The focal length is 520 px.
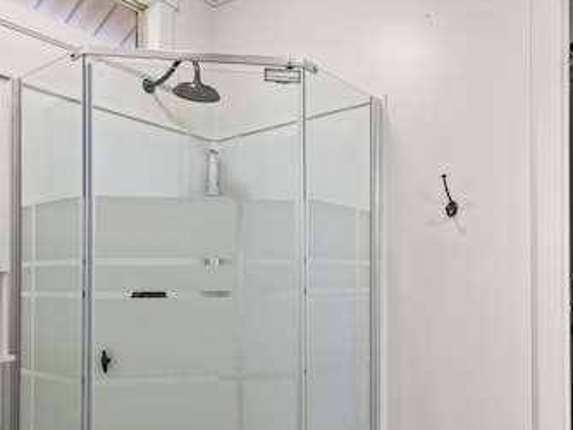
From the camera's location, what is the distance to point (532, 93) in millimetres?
1658

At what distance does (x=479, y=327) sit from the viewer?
1695 mm

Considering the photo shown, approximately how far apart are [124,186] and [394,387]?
1176 millimetres

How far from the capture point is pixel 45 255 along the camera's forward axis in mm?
1733

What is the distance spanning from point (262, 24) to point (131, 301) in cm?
149

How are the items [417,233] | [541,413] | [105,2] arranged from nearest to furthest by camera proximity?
[541,413] < [417,233] < [105,2]

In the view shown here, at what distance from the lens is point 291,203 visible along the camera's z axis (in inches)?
66.1

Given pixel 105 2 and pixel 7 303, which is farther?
pixel 105 2

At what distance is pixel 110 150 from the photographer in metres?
1.63

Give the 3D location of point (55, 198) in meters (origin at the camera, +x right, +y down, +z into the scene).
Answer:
(-0.71, -0.04, 1.70)

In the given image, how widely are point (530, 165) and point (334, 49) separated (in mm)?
947

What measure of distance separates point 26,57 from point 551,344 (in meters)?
2.04

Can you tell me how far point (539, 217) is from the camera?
159 cm

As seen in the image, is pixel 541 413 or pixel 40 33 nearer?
pixel 541 413

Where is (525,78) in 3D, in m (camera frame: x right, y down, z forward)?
(0.78, -0.44, 1.68)

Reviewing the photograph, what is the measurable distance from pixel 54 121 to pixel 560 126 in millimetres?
1591

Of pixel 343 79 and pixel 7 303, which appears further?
pixel 343 79

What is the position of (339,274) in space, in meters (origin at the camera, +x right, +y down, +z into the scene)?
(0.19, 0.21, 1.81)

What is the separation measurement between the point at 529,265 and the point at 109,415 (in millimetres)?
1382

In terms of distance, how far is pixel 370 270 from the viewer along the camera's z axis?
193 centimetres

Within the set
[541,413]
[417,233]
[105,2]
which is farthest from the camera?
[105,2]

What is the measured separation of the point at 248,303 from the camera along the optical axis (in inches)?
64.1

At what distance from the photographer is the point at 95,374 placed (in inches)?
60.6
